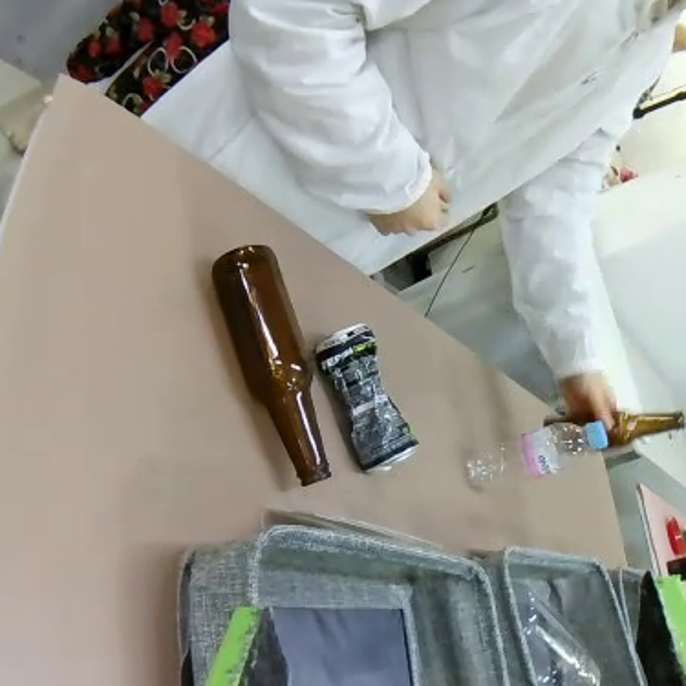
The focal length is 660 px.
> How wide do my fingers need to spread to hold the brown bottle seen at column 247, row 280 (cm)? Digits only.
5.0
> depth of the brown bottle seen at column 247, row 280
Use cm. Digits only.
49.3
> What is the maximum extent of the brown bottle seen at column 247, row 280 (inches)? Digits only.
7.6
